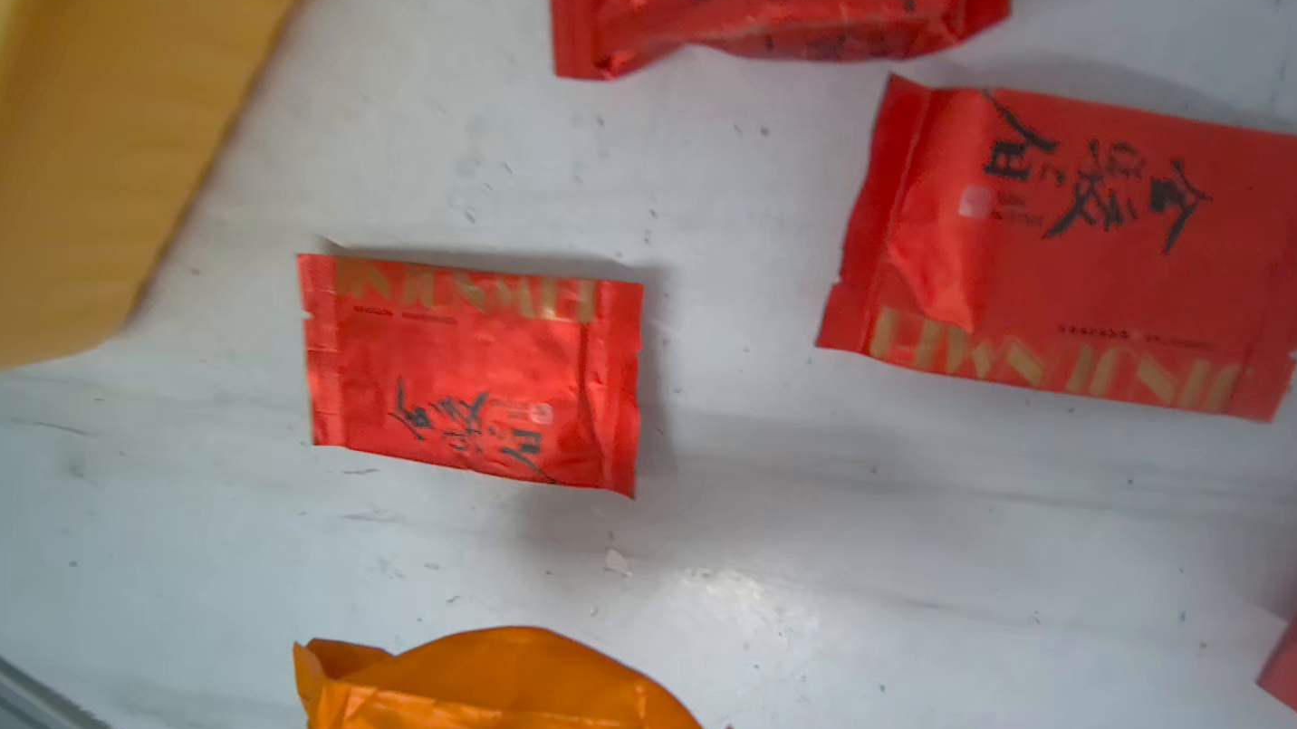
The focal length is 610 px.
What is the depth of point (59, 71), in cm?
12.5
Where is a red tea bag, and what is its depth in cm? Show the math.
Location: (466, 369)
Endpoints: (458, 467), (475, 271)
Apparent span = sqrt((475 - 458)**2 + (467 - 271)**2) = 197 px
True span ~ 5.3 cm
Depth = focal length * true span / apparent span = 610 * 5.3 / 197 = 16.4 cm
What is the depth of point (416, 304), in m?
0.172
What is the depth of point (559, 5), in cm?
13.7
